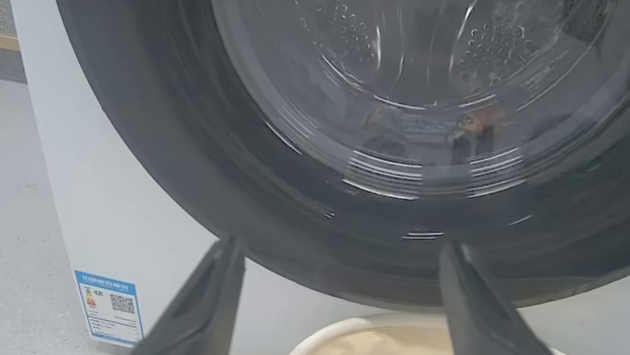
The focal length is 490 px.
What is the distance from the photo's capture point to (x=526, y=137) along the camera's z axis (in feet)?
1.296

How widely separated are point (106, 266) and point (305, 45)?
33.8cm

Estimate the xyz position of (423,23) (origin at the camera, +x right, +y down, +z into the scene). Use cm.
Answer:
(8.5, -11.8, 38.5)

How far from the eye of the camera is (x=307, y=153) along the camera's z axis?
1.429 ft

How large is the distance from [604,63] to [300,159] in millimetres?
249

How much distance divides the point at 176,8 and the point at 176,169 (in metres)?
0.125

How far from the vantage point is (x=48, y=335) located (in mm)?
659

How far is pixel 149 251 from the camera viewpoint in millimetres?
530

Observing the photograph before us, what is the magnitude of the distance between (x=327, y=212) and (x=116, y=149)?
0.672 ft

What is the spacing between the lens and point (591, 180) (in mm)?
361

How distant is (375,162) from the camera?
44.5 centimetres

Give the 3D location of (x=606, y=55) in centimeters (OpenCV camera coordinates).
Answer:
(21.4, -9.0, 34.8)

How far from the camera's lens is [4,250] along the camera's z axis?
788 millimetres

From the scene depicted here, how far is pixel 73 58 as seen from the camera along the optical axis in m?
0.428

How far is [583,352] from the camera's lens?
0.475 meters

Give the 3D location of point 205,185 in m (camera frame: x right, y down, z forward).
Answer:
(-0.090, 0.007, 0.424)

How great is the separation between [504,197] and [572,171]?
2.20 inches

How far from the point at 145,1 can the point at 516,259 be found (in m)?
0.339
